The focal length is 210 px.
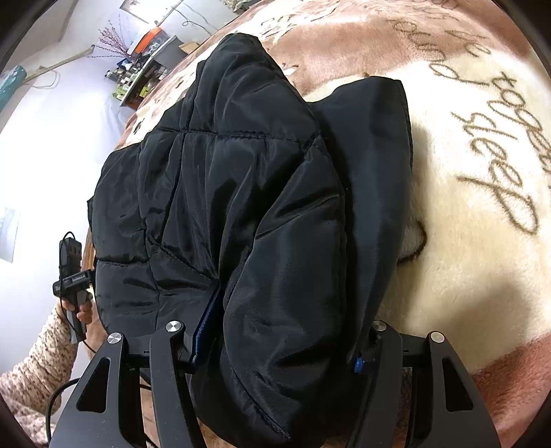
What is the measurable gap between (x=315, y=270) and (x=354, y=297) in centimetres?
2.2

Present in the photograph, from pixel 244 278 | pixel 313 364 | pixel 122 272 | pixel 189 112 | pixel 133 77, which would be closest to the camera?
pixel 313 364

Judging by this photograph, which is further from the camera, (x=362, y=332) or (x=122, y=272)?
(x=122, y=272)

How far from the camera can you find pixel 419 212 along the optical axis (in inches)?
3.85

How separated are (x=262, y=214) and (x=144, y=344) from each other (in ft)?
0.260

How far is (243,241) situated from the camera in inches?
3.91

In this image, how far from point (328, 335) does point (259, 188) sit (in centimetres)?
6.9

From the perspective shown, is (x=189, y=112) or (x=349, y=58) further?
(x=349, y=58)

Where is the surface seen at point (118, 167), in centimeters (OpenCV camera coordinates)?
(-15.7, -6.4, 16.5)

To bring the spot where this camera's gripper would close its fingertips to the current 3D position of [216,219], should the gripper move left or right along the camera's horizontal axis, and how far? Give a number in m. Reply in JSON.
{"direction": "left", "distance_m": 0.031}

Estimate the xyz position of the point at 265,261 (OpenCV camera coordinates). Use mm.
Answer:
(-3, 13, 87)

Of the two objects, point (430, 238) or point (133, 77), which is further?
point (133, 77)

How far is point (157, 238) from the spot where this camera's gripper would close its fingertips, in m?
0.092

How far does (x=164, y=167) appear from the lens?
136 millimetres

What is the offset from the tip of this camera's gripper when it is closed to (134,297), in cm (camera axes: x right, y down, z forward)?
(-10.9, 1.5, 0.3)

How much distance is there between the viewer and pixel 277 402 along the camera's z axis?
64mm

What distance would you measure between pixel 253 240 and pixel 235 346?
49 mm

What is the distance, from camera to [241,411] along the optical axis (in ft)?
0.229

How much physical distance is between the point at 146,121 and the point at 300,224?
99.6 cm

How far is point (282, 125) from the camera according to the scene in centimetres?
9.0

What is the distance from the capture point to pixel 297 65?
0.701ft

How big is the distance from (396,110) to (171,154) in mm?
144

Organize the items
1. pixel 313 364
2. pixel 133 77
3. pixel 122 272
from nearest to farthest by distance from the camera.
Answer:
pixel 313 364 < pixel 122 272 < pixel 133 77

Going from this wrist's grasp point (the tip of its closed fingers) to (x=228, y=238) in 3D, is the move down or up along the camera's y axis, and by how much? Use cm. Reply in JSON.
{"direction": "up", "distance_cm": 3.3}

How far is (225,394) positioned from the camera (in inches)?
3.06

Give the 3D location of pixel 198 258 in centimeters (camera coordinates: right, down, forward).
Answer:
(-4.5, 1.6, 11.9)

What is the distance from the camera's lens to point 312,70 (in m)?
0.192
